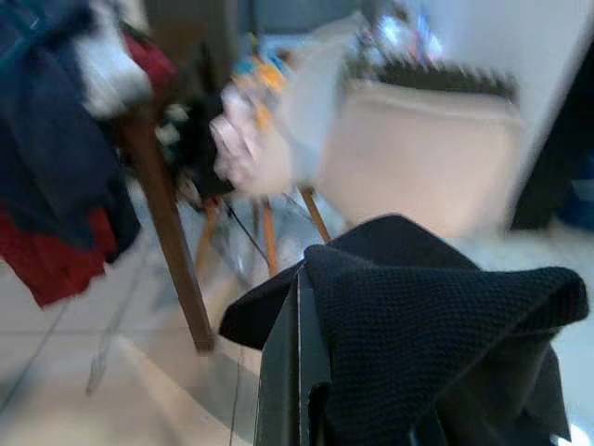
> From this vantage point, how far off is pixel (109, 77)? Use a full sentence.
Pixel (109, 77) lies at roughly 21 in from the camera.
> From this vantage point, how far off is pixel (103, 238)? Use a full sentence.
Pixel (103, 238) lies at roughly 26 in from the camera.
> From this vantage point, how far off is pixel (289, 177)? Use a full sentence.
Pixel (289, 177) lies at roughly 35 in from the camera.
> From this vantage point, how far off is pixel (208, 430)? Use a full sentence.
Pixel (208, 430) lies at roughly 33 in from the camera.
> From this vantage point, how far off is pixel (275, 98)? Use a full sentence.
Pixel (275, 98) lies at roughly 32 in from the camera.
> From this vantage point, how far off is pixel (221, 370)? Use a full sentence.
Pixel (221, 370) lies at roughly 37 in from the camera.
